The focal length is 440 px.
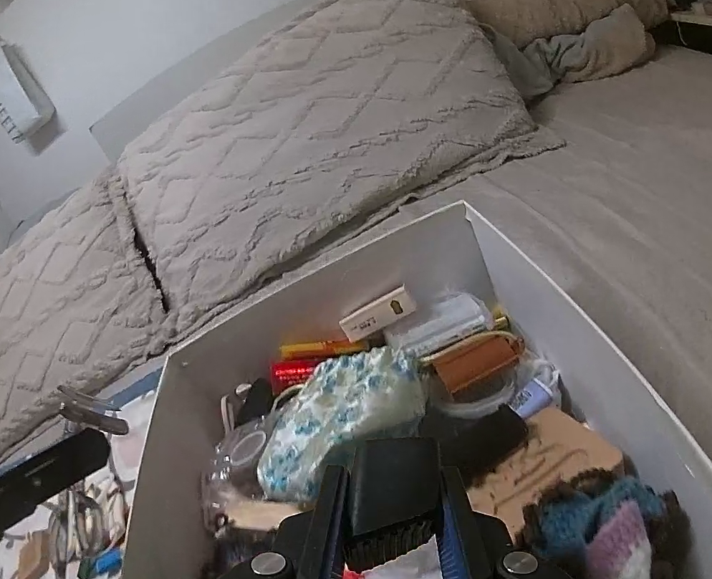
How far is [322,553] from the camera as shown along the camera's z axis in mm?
76

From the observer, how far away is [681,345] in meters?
0.254

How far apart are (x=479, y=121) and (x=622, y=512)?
607mm

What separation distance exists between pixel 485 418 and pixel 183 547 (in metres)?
0.197

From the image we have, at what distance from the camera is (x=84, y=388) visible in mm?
661

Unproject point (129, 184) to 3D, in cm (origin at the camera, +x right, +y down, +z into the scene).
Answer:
(-41.9, -20.9, 73.3)

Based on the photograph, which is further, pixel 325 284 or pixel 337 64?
pixel 337 64

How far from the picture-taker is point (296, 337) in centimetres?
34.5

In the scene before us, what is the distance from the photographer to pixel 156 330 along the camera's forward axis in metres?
0.678

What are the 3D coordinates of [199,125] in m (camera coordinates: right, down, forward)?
(-0.264, -0.285, 0.682)

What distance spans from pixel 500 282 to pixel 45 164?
127.9cm

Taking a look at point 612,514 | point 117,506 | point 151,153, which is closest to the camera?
point 612,514

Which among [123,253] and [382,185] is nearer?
[382,185]

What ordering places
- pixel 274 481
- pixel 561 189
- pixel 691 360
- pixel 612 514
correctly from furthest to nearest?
1. pixel 561 189
2. pixel 691 360
3. pixel 274 481
4. pixel 612 514

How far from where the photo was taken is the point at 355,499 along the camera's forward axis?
0.322ft

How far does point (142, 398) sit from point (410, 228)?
0.348 m

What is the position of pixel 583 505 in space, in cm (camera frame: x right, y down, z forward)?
(8.6, 7.9, 13.6)

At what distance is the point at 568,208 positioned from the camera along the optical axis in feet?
1.484

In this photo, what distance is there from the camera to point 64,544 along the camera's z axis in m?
0.353

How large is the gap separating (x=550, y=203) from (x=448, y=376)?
0.326 metres

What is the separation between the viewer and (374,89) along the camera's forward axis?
632 mm

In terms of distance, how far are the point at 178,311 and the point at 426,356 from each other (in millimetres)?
542

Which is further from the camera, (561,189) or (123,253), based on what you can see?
(123,253)
